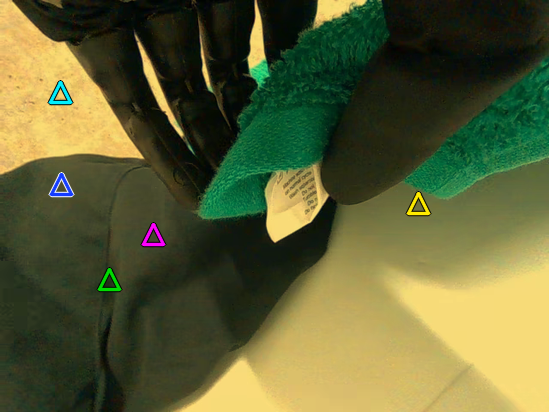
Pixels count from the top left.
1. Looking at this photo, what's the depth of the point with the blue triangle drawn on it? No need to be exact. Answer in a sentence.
The depth is 8 inches.
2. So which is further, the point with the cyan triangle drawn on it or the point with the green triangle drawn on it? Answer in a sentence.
The point with the cyan triangle drawn on it.
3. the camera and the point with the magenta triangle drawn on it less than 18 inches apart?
Yes
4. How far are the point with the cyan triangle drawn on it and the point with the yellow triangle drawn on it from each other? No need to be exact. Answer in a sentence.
They're about 21 inches apart.
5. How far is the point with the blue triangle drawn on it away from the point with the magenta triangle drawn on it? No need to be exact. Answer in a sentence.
That's roughly 3 inches.
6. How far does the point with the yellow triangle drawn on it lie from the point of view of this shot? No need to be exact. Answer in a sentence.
It's roughly 7 inches from the lens.
